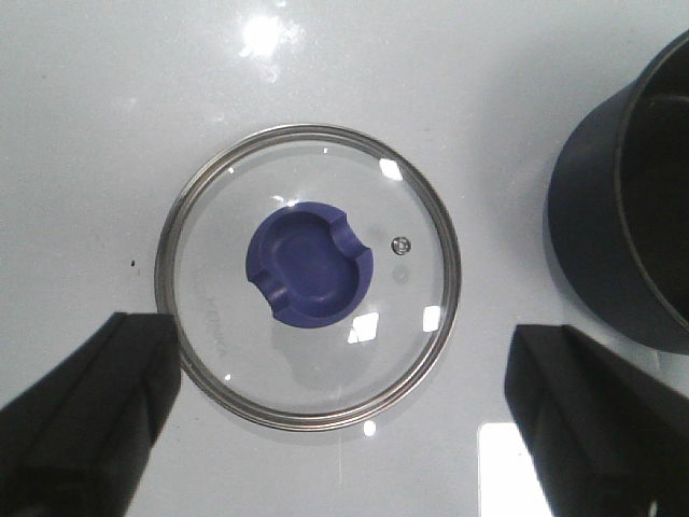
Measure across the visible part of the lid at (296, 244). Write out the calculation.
Physical span ≈ 17.6 cm
Edge pixels: (249, 136), (370, 416)
Span in the image = √((370 − 249)² + (416 − 136)²) = 305 px
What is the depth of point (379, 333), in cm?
30.8
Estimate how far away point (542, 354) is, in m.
0.10
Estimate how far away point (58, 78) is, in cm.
31.2
